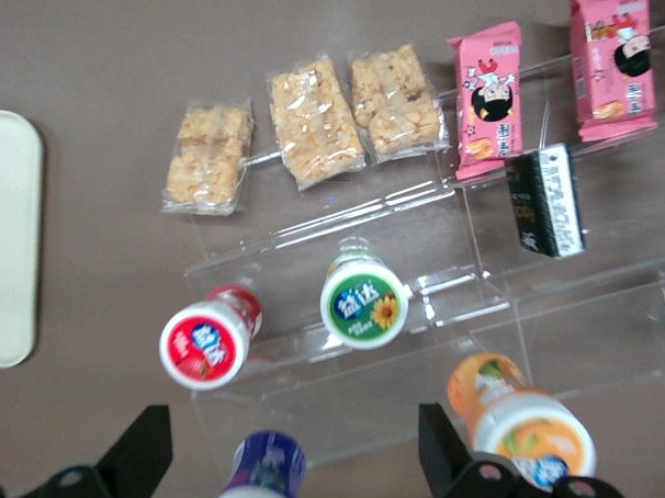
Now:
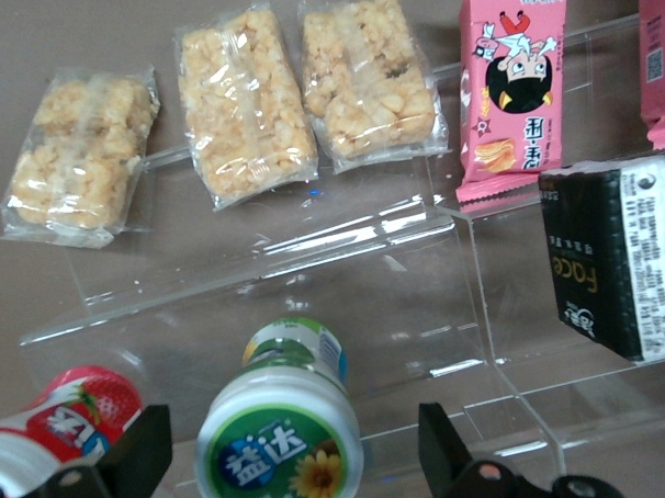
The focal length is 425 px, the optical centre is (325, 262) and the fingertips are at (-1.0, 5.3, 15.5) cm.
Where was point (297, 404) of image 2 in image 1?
[374, 272]
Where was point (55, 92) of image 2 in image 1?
[189, 117]
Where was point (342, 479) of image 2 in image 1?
[397, 312]
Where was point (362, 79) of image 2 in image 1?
[393, 103]
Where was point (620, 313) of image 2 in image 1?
[545, 229]
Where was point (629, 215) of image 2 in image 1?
[546, 175]
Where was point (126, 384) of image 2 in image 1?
[252, 296]
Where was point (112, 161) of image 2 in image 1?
[232, 160]
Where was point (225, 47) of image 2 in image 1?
[302, 84]
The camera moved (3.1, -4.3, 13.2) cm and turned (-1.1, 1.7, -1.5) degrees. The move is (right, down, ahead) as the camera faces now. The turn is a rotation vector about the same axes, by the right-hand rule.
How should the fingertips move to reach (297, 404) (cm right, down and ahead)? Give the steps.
In image 1: (374, 272)
Lens distortion: small
Corrected for the turn = (374, 272) rotated by (1.1, -1.7, 1.5) degrees = (361, 265)
Parallax in y = 265 - 404 = -139 px
Pixels from centre = 265 - 262 = 3 px
Depth = (focal length × move down - pixels from centre × move ahead) / parallax = (425 × (-4.3) - 3 × 13.2) / (-139) = (-1827.5 - 39.6) / (-139) = -1867.1 / (-139) = 13.4 cm
Right of the camera = (x - centre x) × depth / focal length = (297 - 325) × 13.4 / 425 = -0.9 cm
Down from the camera = (y - centre y) × depth / focal length = (404 - 262) × 13.4 / 425 = 4.5 cm
Offset = (right, down, depth) - fingertips = (-0.9, 4.5, 13.4) - (-1.0, 5.3, 15.5) = (0.1, -0.8, -2.1) cm
Would closing now pinch that exact spot? maybe
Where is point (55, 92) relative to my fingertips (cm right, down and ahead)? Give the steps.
In image 1: (189, 117)
Lens distortion: small
Corrected for the turn = (189, 117) rotated by (1.1, -1.7, 1.5) degrees = (178, 103)
Parallax in x = 178 - 55 = 123 px
Pixels from centre = 178 - 325 = -147 px
Depth = (focal length × move right - pixels from centre × move ahead) / parallax = (425 × 3.1 - (-147) × 13.2) / 123 = (1317.5 - (-1940.4)) / 123 = 3257.9 / 123 = 26.5 cm
Right of the camera ≈ -17.1 cm
Down from the camera ≈ -10.8 cm
Offset = (right, down, depth) - fingertips = (-17.1, -10.8, 26.5) - (-1.0, 5.3, 15.5) = (-16.1, -16.1, 11.0) cm
Would closing now pinch that exact spot? no
